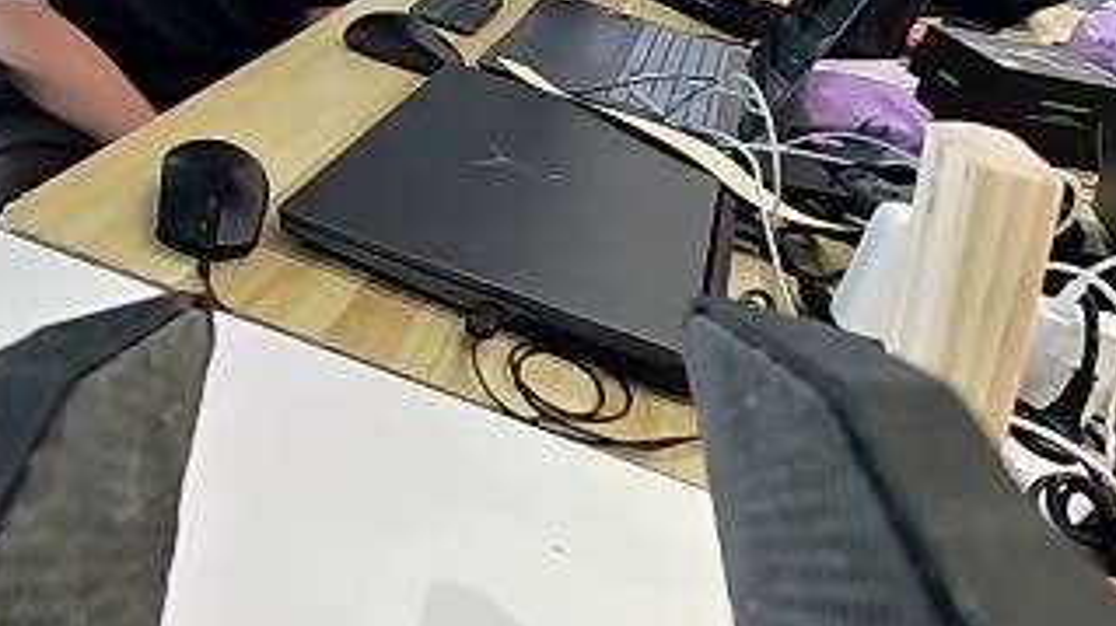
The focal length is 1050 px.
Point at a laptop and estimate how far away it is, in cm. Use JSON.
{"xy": [547, 183], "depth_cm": 70.6}
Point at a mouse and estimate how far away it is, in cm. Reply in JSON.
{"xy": [215, 197], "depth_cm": 56.3}
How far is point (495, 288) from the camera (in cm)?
57.1
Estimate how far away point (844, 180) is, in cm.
85.5
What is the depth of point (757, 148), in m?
0.863
